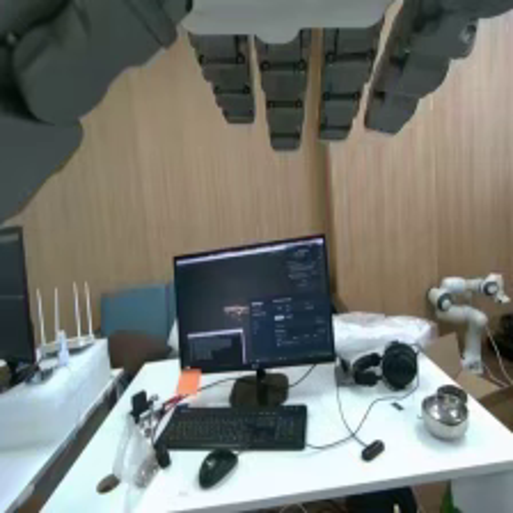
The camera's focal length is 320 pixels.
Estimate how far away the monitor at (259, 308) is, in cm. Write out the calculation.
Real span ≈ 52.0 cm
Edges: (179, 316), (327, 303)
Apparent span = √((327 − 179)² + (316 − 303)²) = 149 px
Distance from the camera = focal length × real span ÷ apparent span = 320 × 52.0 ÷ 149 = 111.7 cm
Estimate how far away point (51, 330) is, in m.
2.736
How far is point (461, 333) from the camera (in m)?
2.673
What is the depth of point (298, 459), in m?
0.814
